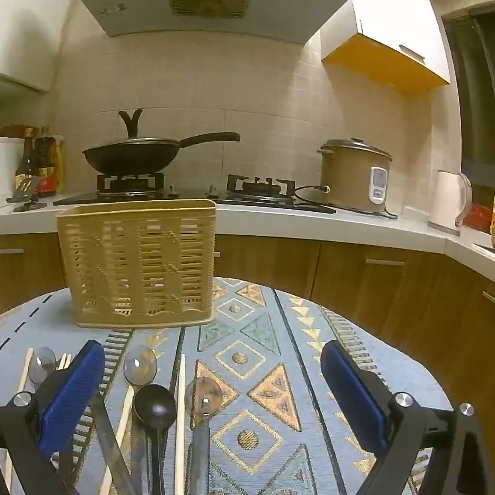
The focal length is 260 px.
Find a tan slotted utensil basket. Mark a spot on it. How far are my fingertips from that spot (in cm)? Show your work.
Where the fingertips would meet: pixel (217, 344), depth ~ 12.9 cm
Tan slotted utensil basket: pixel (139, 263), depth ~ 28.0 cm
Forward = object depth - fingertip depth = 28.0 - 12.9 = 15.1 cm
Right of the fingertips ~ -8.4 cm
Down from the fingertips ~ -4.6 cm
Total distance = sqrt(forward**2 + right**2 + down**2) = sqrt(15.1**2 + (-8.4)**2 + (-4.6)**2) = 17.9 cm
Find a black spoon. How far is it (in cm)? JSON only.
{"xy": [153, 404], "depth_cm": 18.4}
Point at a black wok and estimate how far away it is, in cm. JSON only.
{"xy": [136, 155], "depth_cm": 65.4}
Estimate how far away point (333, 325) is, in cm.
32.3
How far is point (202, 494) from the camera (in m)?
0.130
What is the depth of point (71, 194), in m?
0.901
